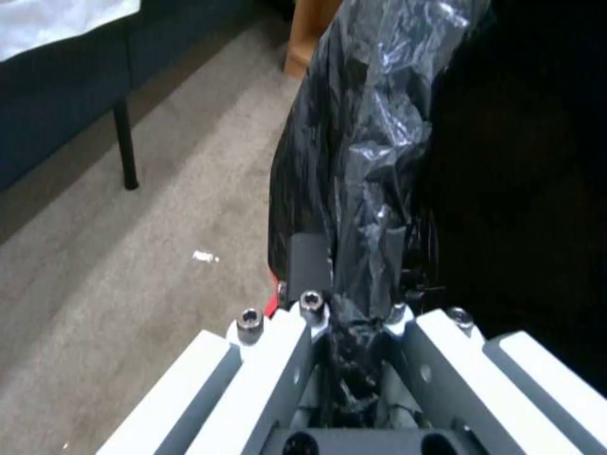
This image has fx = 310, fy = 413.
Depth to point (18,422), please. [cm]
Approx. 41.6 centimetres
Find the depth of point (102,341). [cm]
Approx. 49.3 centimetres
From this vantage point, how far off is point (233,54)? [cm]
Approx. 103.8 centimetres
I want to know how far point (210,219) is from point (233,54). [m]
Approx. 0.560 metres
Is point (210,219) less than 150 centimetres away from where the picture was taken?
Yes
